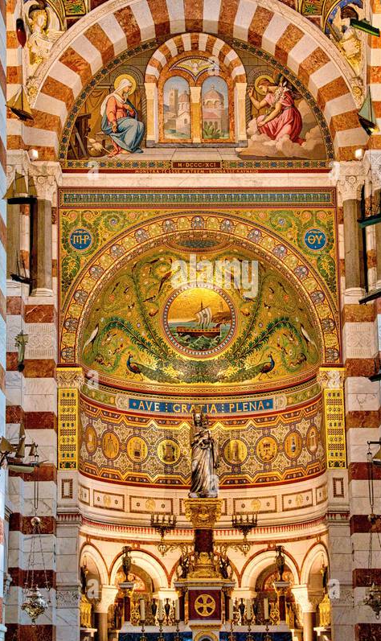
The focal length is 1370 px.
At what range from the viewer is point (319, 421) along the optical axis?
22.3m

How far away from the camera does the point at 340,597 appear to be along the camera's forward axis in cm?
2022

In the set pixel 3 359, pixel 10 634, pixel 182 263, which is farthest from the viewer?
pixel 182 263

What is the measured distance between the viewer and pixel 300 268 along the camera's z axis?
71.0 ft

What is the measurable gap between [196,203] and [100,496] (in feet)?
17.3

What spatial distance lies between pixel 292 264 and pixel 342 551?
4558 millimetres

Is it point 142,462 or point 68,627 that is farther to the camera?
point 142,462

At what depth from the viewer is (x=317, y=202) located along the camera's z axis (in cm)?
2179

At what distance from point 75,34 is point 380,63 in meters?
4.88

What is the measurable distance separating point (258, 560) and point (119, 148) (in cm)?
748

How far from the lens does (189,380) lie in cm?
2435

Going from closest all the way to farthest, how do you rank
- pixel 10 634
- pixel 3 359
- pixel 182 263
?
pixel 3 359 → pixel 10 634 → pixel 182 263

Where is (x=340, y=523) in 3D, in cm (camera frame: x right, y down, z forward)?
(227, 307, 2067)

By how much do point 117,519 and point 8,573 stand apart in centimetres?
418

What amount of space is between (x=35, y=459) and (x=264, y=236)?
16.8ft

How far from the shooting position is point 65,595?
20.4m

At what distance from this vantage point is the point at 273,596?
2331 centimetres

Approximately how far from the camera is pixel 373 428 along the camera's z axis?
67.2 ft

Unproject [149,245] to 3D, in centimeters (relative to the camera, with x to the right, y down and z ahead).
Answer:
(-67, -120, 2198)

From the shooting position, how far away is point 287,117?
22.1m

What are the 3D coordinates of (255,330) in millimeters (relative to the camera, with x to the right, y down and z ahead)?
(1134, 169, 23922)

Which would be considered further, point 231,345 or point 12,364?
point 231,345
